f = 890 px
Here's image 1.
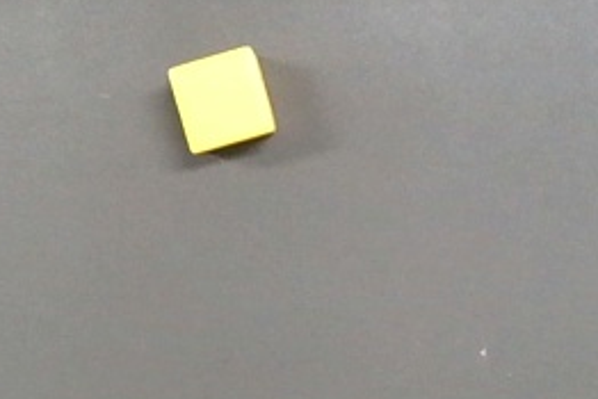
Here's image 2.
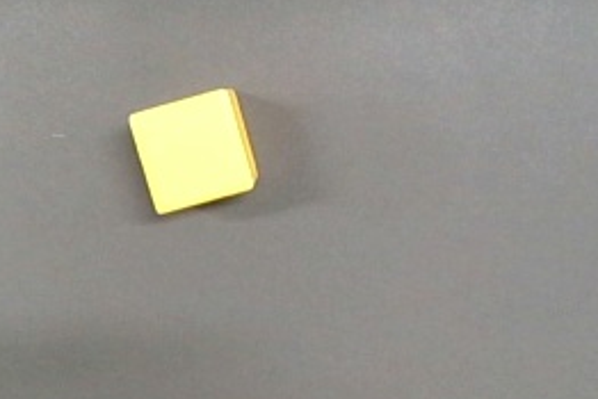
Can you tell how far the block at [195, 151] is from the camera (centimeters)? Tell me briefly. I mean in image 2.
About 42.5cm.

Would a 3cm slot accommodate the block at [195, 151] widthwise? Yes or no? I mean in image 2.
No.

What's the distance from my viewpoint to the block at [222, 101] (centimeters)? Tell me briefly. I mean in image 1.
The camera is 50.1cm from the block at [222, 101].

